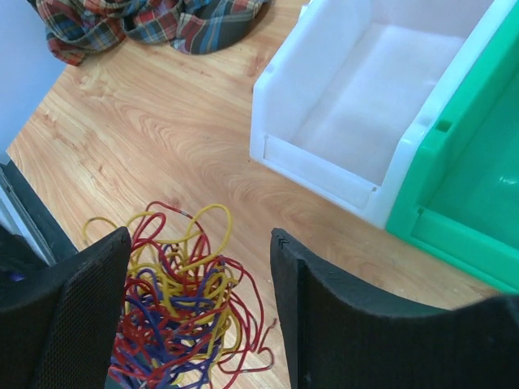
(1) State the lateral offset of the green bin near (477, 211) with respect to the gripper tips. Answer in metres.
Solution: right: 0.181
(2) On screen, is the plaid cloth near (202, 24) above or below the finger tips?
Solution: Above
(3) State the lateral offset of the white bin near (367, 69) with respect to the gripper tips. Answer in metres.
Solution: right: 0.139
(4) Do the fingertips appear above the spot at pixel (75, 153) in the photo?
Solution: No
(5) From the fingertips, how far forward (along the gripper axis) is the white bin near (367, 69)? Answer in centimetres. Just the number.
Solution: 19.7
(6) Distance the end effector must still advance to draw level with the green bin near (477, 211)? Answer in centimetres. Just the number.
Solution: 5.9
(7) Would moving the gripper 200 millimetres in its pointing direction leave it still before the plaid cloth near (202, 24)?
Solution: Yes
